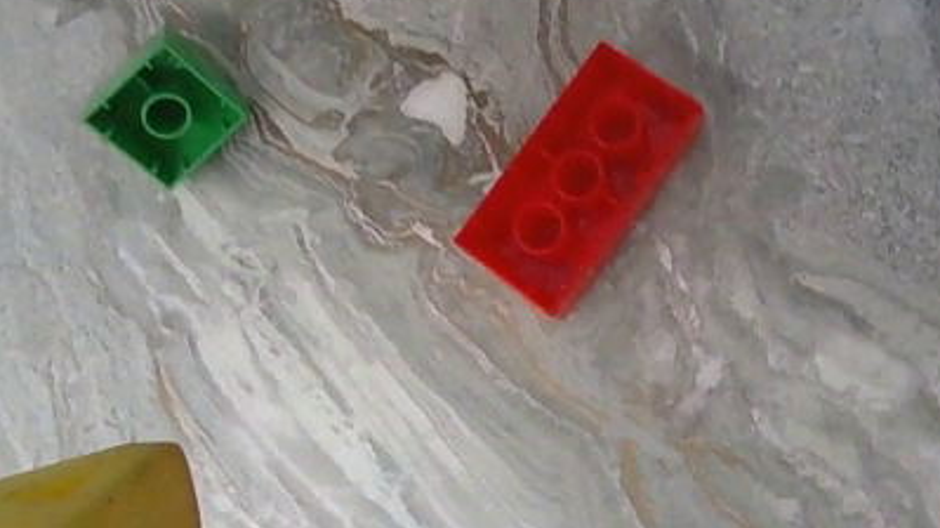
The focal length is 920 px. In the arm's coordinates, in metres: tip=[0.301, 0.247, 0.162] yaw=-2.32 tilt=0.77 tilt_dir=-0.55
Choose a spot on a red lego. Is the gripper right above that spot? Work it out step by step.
Red lego: at (583, 173)
Where the gripper would land: (681, 449)
Gap right in the image ≈ -0.019 m
Gap up in the image ≈ 0.066 m
Image right, in the arm's axes = (cos(yaw), sin(yaw)) = (cos(-2.32), sin(-2.32)) = (-0.681, -0.732)
Image up, in the arm's axes = (-sin(yaw), cos(yaw)) = (0.732, -0.681)
Move = gap right · image right + gap up · image up = -0.019 · (-0.681, -0.732) + 0.066 · (0.732, -0.681) = (0.061, -0.031) m
Target = tip + move = (0.301, 0.247) + (0.061, -0.031) = (0.362, 0.216) m
Distance to move = √(0.061² + (-0.031)²) = 0.068 m
Lined up (within 0.02 m)? 0.068 ≥ 0.02, so no
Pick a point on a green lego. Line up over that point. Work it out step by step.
Green lego: at (168, 107)
Where the gripper would land: (681, 449)
Gap right in the image ≈ -0.140 m
Gap up in the image ≈ 0.095 m
Image right, in the arm's axes = (cos(yaw), sin(yaw)) = (cos(-2.32), sin(-2.32)) = (-0.681, -0.732)
Image up, in the arm's axes = (-sin(yaw), cos(yaw)) = (0.732, -0.681)
Move = gap right · image right + gap up · image up = -0.140 · (-0.681, -0.732) + 0.095 · (0.732, -0.681) = (0.165, 0.038) m
Target = tip + move = (0.301, 0.247) + (0.165, 0.038) = (0.466, 0.285) m
Distance to move = √(0.165² + 0.038²) = 0.169 m
Lined up already (within 0.02 m)? 0.169 ≥ 0.02, so no
